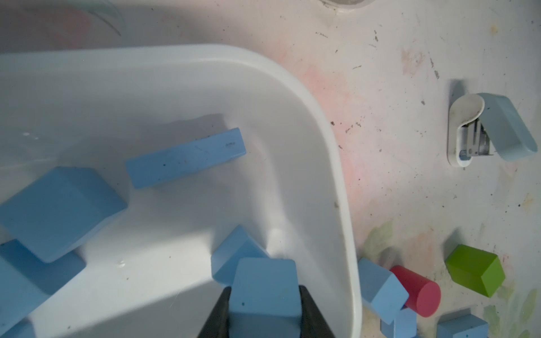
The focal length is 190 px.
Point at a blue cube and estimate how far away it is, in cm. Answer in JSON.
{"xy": [384, 293], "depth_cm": 15.0}
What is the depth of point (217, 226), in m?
0.130
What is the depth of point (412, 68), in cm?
17.8
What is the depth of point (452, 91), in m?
0.196
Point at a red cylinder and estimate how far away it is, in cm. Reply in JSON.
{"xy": [423, 290], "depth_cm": 16.0}
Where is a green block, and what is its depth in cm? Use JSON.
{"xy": [474, 265], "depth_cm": 19.1}
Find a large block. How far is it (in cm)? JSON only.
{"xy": [254, 311], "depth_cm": 7.3}
